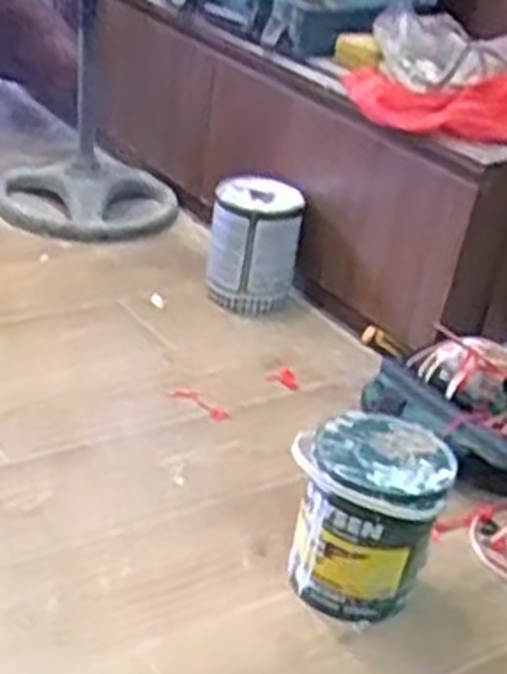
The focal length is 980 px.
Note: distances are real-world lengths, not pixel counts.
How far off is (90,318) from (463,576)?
86.0cm

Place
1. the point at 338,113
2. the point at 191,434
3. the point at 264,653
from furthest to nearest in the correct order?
the point at 338,113 → the point at 191,434 → the point at 264,653

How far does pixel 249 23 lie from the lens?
6.563 feet

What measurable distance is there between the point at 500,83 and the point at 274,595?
0.907 meters

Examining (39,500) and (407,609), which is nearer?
(407,609)

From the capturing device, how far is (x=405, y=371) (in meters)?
1.578

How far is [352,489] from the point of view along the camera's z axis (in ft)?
3.668

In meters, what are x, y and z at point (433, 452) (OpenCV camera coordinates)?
(0.219, 0.142, 1.202)

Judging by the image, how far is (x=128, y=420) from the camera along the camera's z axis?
1517mm

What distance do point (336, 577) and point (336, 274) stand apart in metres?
0.897

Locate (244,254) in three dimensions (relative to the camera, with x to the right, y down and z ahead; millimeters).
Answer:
(-18, -144, 1837)

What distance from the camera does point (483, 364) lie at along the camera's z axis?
5.041 feet

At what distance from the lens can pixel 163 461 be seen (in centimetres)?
144.0

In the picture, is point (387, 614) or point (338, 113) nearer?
point (387, 614)

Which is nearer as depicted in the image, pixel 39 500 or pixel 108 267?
pixel 39 500

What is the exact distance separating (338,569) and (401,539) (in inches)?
3.33

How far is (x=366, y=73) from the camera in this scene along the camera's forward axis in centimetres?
180.2

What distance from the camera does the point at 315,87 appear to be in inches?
71.97

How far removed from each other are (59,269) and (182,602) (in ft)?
2.965

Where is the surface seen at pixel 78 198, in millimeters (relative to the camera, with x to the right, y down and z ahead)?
(-386, -298, 2220)

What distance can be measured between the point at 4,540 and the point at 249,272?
2.545ft

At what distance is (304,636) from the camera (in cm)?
117.5

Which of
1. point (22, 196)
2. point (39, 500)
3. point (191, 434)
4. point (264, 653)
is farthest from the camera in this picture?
point (22, 196)
